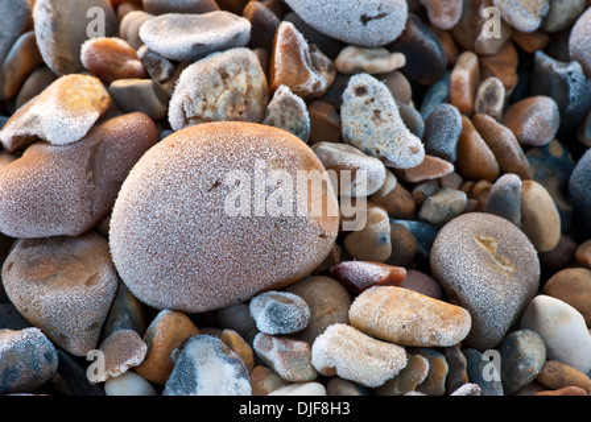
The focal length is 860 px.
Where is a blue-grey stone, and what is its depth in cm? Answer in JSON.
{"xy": [207, 369], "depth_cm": 34.0}
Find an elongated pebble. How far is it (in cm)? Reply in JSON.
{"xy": [356, 356], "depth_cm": 33.8}
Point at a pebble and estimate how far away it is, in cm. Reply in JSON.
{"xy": [490, 278], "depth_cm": 36.9}
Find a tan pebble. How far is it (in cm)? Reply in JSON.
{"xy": [409, 318], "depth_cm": 34.4}
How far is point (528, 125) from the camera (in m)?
0.439
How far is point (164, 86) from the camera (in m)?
0.407
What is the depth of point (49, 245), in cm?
37.7
